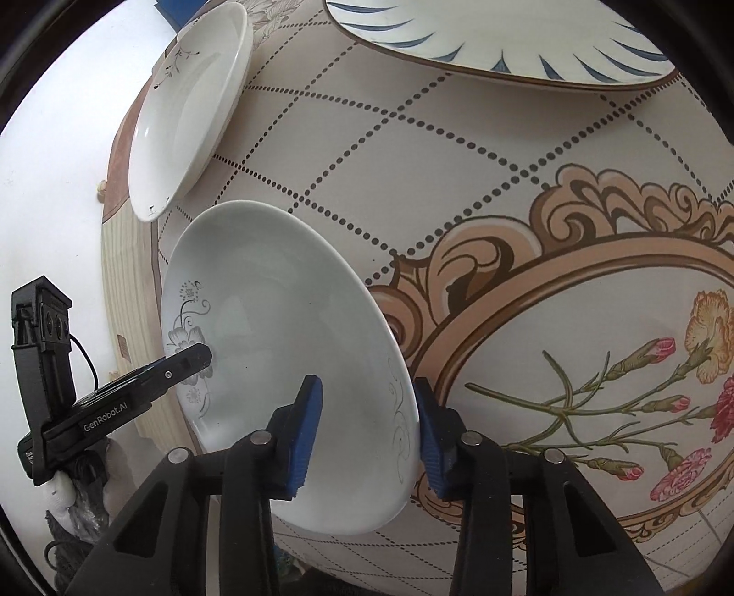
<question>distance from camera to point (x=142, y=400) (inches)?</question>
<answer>4.6 inches</answer>
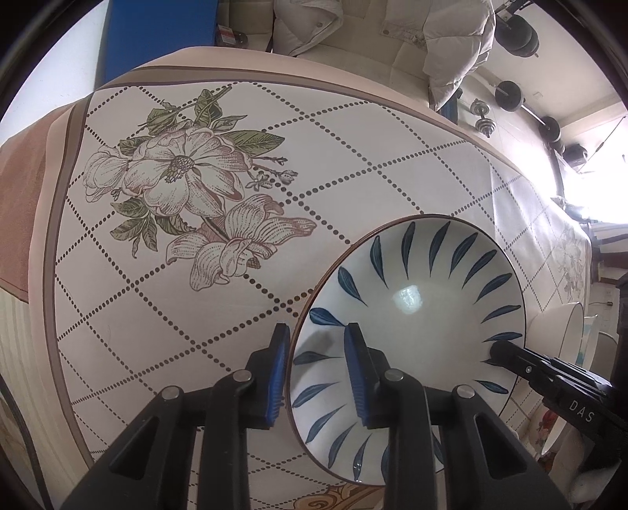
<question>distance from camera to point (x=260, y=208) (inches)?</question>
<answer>5.7 inches</answer>
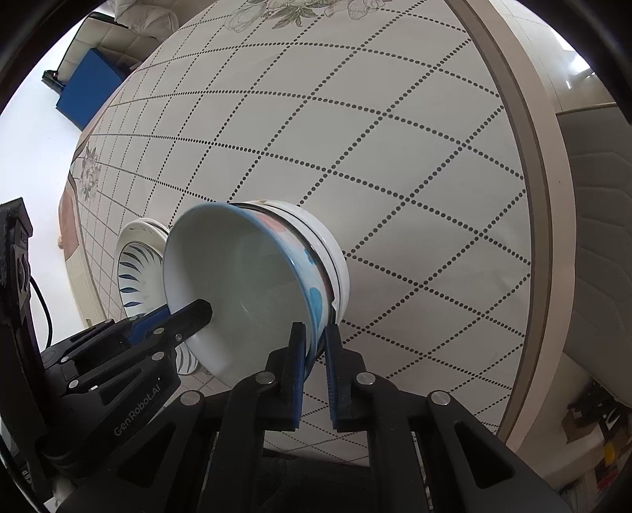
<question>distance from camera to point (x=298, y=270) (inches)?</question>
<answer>4.0 inches</answer>
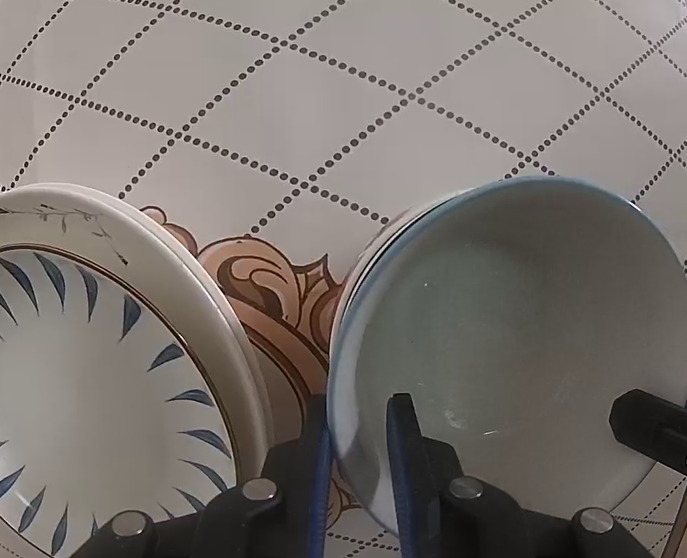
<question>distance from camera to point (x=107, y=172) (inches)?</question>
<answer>7.0 inches</answer>
